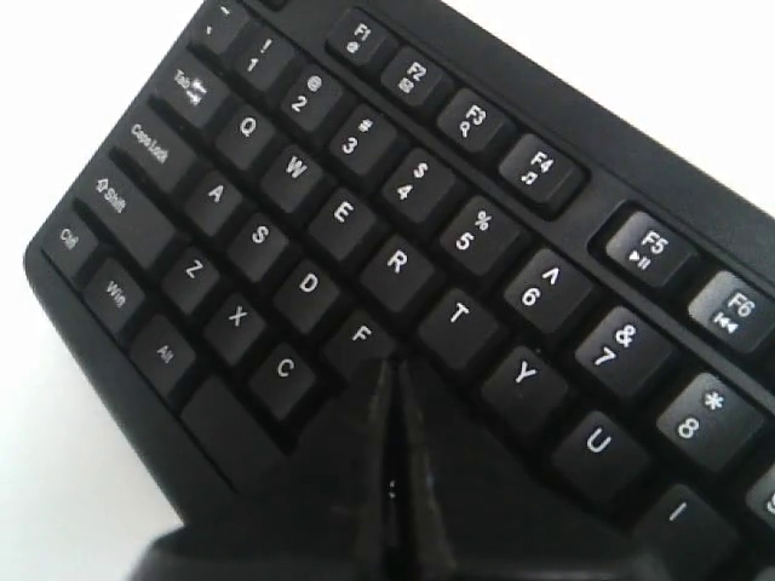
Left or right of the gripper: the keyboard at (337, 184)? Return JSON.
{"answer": "left"}
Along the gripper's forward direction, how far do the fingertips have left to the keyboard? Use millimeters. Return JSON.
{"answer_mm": 47}
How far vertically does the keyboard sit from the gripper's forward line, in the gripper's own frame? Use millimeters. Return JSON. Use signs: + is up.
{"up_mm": 40}
